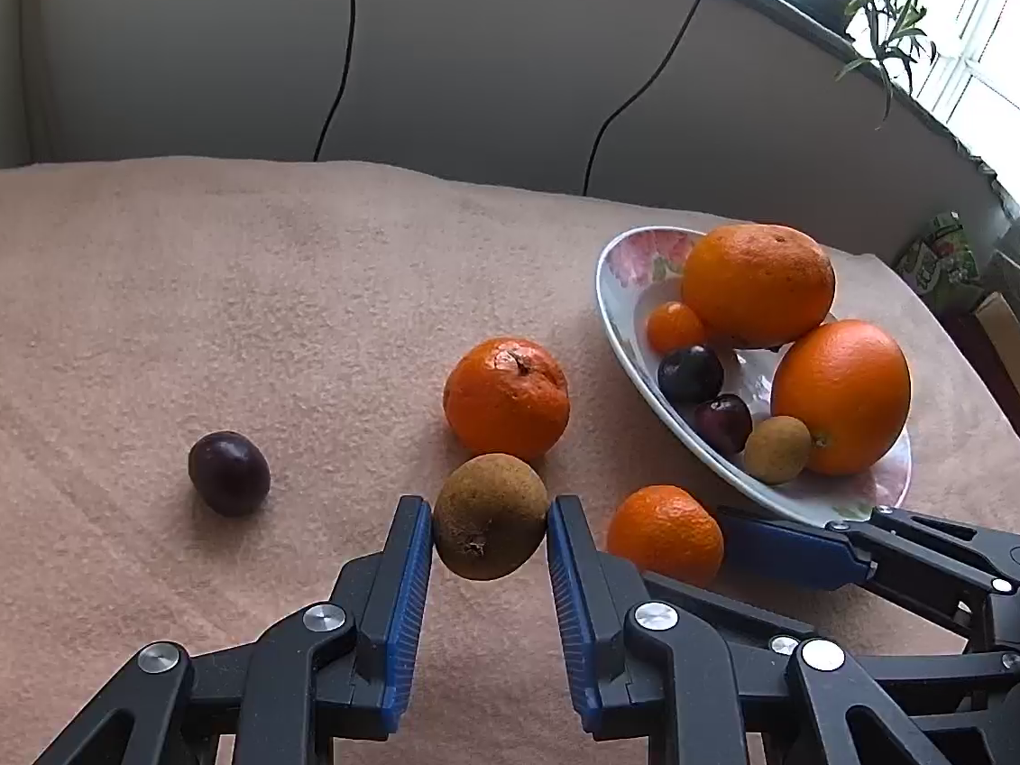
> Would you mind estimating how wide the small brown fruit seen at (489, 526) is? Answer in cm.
It measures about 2.5 cm.
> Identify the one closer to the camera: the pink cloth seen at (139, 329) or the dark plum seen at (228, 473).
The dark plum is closer.
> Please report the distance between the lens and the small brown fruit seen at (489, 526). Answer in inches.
The small brown fruit seen at (489, 526) sits about 4.6 in away.
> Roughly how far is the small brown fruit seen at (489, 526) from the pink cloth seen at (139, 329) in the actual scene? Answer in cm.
Around 14.9 cm, point to point.
